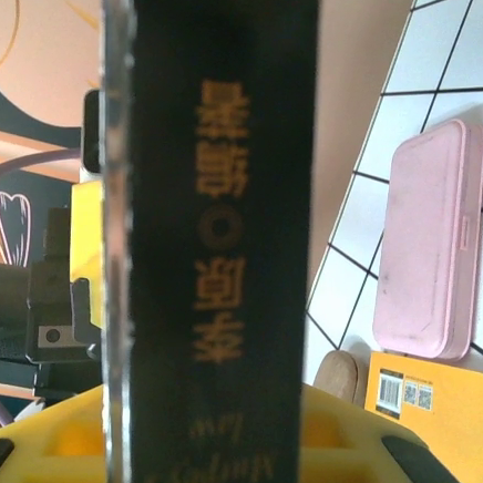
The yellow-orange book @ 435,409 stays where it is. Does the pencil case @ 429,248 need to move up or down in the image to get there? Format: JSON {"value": "down"}
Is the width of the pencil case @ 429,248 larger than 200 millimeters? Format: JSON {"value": false}
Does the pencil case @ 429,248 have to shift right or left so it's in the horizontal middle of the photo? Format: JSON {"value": "left"}
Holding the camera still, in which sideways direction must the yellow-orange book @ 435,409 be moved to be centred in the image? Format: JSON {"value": "left"}
